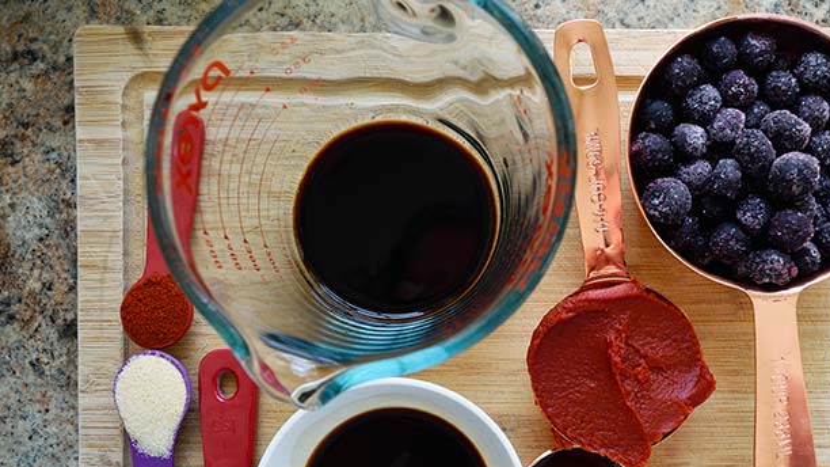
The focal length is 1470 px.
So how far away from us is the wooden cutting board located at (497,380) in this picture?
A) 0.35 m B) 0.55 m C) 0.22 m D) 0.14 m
B

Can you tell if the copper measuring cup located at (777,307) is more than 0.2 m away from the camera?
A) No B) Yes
B

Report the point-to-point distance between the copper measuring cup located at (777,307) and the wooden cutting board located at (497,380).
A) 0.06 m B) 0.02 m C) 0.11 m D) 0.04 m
C

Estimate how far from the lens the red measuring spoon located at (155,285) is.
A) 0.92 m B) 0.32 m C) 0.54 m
C

